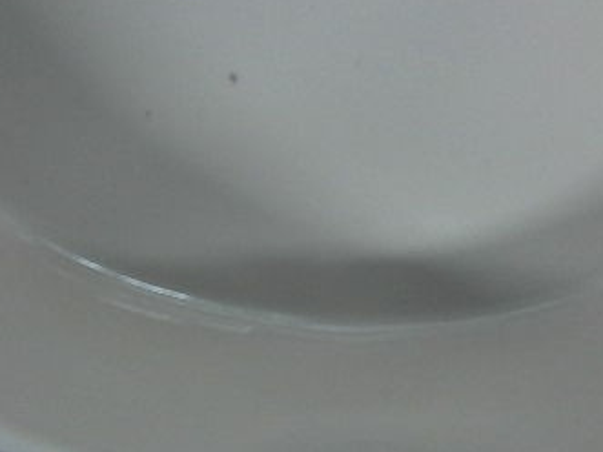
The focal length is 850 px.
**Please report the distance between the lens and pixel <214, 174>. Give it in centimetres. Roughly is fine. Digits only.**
16

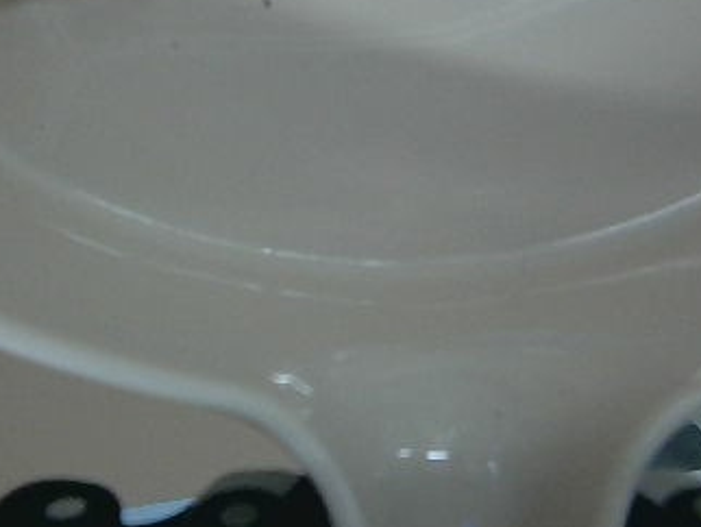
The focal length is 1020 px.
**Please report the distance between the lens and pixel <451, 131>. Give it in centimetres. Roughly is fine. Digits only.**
19

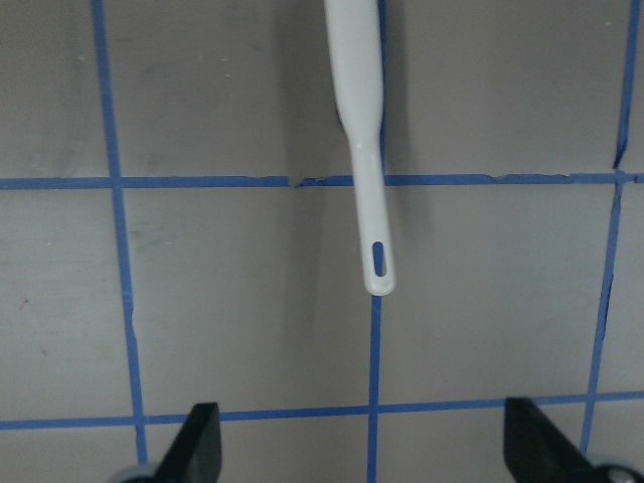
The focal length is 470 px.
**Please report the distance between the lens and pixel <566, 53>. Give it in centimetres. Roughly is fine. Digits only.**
42

